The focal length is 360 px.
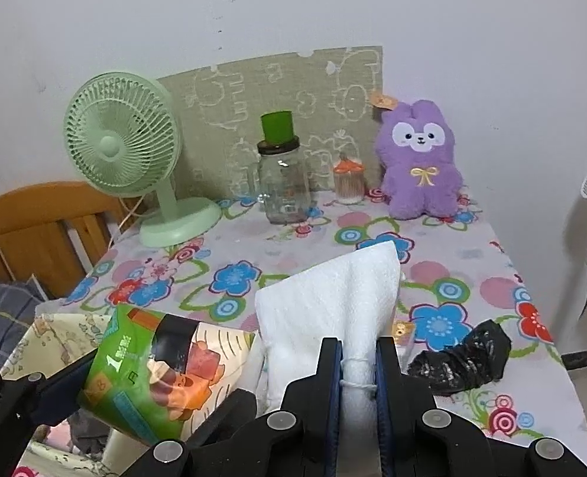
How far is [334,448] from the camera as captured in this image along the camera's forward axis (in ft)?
0.237

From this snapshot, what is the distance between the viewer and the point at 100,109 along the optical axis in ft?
1.571

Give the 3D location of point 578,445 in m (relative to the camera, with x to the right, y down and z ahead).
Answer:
(0.235, 0.178, 0.200)

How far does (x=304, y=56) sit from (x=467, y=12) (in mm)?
315

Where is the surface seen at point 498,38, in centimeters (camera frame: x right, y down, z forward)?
(36.3, -38.6, 52.7)

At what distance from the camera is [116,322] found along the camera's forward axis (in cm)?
14.5

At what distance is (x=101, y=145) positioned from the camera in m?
0.498

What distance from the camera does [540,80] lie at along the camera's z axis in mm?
547

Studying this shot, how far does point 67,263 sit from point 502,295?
1068 millimetres

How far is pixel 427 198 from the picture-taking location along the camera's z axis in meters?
0.559

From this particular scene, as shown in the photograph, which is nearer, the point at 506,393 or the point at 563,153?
the point at 506,393

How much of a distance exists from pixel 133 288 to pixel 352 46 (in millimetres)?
555

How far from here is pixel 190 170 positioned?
769 mm

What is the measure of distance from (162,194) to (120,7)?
16.74 inches

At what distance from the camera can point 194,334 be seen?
13.7 centimetres

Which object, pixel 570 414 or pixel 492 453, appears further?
pixel 570 414

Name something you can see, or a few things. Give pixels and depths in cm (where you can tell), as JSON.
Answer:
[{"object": "folded white towel", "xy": [341, 308]}, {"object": "crumpled black bag", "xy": [462, 355], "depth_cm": 29.5}]

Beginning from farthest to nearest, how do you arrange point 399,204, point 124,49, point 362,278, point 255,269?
1. point 124,49
2. point 399,204
3. point 255,269
4. point 362,278
